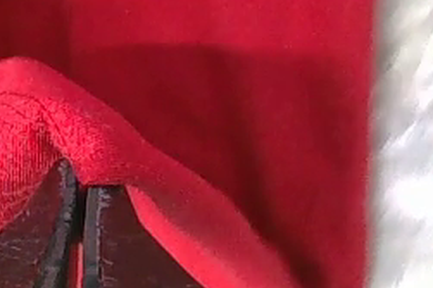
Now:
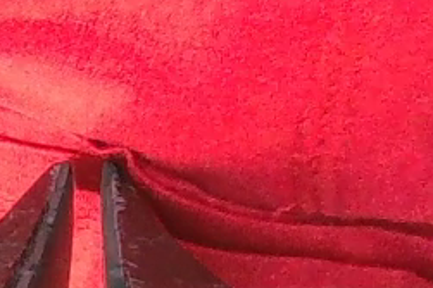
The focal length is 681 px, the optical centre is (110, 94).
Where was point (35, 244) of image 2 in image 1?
on the gripper
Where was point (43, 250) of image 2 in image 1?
on the gripper
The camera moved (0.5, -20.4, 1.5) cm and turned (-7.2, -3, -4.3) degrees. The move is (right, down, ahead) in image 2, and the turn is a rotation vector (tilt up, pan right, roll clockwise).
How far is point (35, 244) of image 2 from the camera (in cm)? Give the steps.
Match in image 1: it moves with the camera, so can't triangulate
Depth ≈ 10.8 cm
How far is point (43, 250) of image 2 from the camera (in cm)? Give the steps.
Match in image 1: it moves with the camera, so can't triangulate
Depth ≈ 11.0 cm
